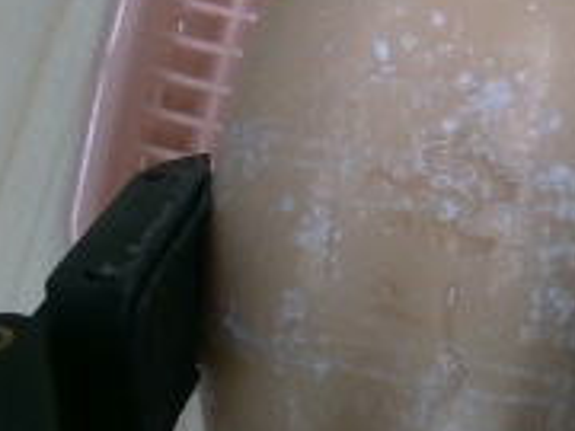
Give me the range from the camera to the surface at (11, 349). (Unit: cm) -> 6.9 cm
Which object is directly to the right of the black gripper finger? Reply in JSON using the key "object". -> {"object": "large tan object with whitish marks"}
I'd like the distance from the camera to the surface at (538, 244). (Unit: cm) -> 7.3 cm
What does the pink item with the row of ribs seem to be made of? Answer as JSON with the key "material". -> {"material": "plastic"}
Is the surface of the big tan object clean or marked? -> Marked with whitish spots and scratches
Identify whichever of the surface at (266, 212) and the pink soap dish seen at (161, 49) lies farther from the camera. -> the pink soap dish seen at (161, 49)
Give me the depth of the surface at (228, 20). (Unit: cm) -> 17.7 cm
